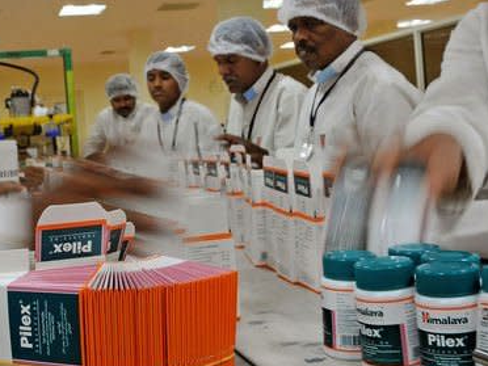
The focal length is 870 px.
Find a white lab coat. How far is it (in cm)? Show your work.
Position in the image: (357, 106)
Endpoints: (295, 147), (402, 75)
Size in the image = √((402 − 295)² + (147 − 75)²) = 129 px
Actual size ≈ 33.1 cm
Distance = focal length × actual size ÷ size in the image = 870 × 33.1 ÷ 129 = 223.2 cm
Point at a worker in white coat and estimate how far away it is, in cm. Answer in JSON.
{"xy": [341, 72], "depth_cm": 245.6}
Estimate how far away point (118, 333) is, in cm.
81.7
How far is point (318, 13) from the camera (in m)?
2.480
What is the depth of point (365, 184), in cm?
115.8
